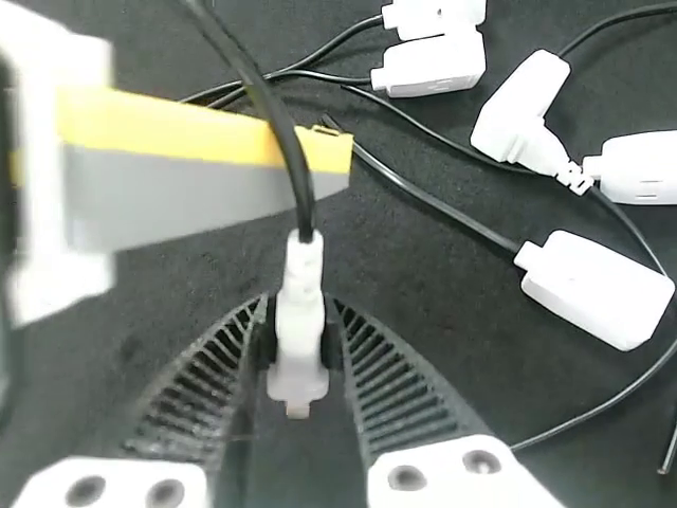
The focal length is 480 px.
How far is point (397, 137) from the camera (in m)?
0.25
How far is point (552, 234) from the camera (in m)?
0.22
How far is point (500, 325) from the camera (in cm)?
20.6
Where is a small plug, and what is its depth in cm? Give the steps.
Pixel: (297, 361)
Opposite edges: (275, 323), (324, 323)
Span in the image = 324 - 275 = 49 px
Real span: about 1.2 cm
Depth = focal length * real span / span in the image = 480 * 1.2 / 49 = 11.8 cm
